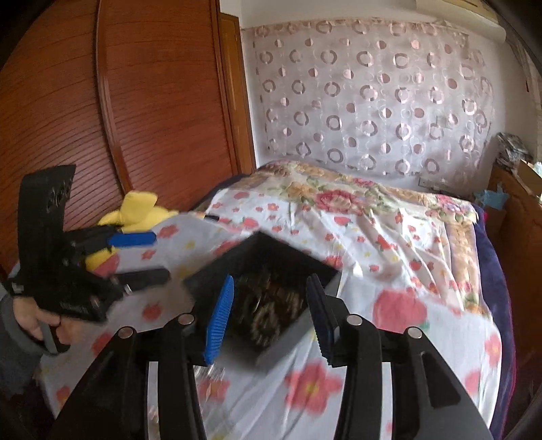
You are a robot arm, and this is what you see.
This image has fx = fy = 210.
**Question:** box visible?
**Answer:** Yep

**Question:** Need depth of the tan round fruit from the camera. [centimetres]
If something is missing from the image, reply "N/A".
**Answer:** N/A

